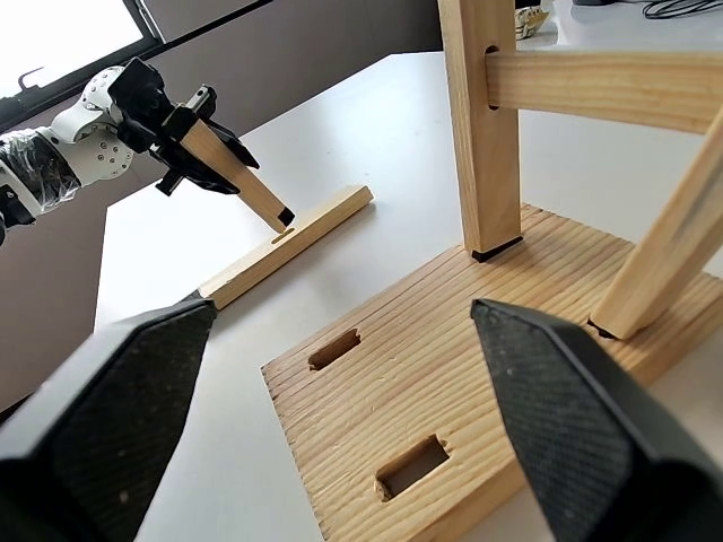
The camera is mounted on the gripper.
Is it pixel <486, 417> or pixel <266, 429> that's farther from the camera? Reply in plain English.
Seen from the camera, of pixel <486, 417> and pixel <266, 429> the further one is pixel <266, 429>.
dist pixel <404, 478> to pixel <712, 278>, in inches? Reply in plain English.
The direct distance between pixel <404, 478> and pixel <712, 278> works out to 7.3 inches.
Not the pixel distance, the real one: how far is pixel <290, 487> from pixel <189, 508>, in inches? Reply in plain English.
The segment joining pixel <290, 487> and pixel <189, 508> has a length of 2.6 inches.
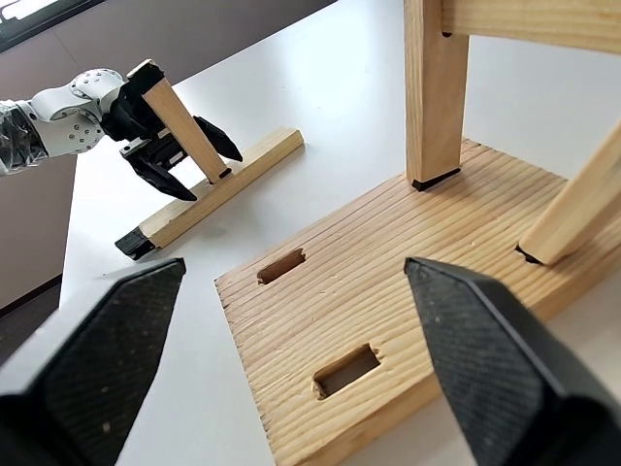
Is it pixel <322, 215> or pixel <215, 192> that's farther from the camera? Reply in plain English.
Seen from the camera, of pixel <322, 215> and pixel <215, 192> the further one is pixel <215, 192>.
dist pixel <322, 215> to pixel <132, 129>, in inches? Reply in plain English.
The direct distance between pixel <322, 215> and pixel <132, 129> works out to 8.8 inches.
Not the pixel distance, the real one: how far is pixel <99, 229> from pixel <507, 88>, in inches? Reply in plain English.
The segment joining pixel <99, 229> and pixel <507, 88> has a length of 19.4 inches.
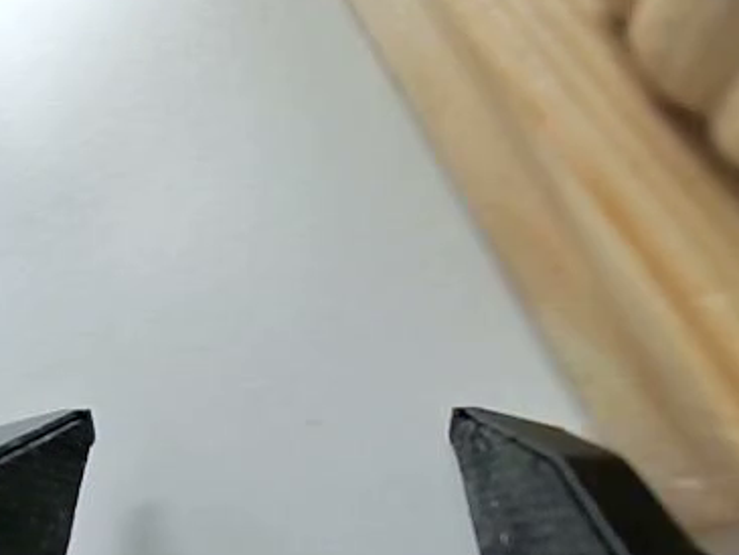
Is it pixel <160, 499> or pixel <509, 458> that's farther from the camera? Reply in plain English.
Seen from the camera, of pixel <160, 499> and pixel <509, 458> the further one is pixel <160, 499>.
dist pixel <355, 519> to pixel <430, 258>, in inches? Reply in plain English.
The direct distance between pixel <355, 519> and pixel <430, 258> works out to 2.1 inches.
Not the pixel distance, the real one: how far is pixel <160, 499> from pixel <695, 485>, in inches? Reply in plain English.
The segment joining pixel <160, 499> and pixel <695, 485> has a length of 3.4 inches.
